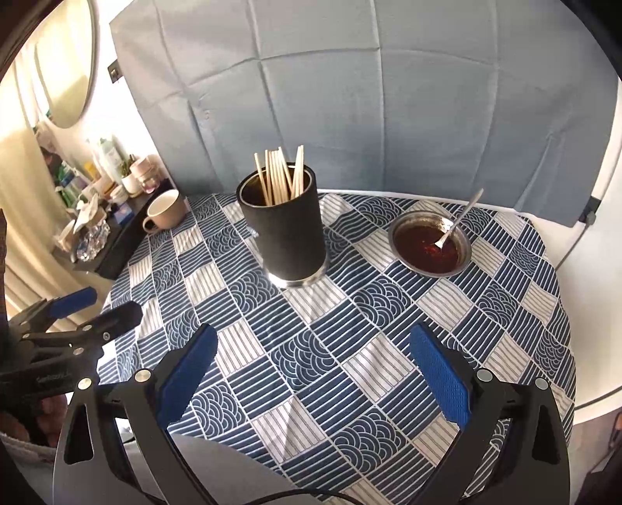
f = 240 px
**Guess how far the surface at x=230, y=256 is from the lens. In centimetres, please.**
Approx. 44.7 centimetres

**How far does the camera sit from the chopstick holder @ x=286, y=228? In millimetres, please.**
Approx. 294 millimetres

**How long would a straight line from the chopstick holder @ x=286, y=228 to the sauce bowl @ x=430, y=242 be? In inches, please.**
Approx. 10.0 inches

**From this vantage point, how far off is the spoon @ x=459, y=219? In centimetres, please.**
Approx. 36.2 centimetres

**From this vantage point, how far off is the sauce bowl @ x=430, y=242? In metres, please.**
Approx. 0.380 metres

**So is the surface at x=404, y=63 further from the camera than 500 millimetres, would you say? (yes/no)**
No

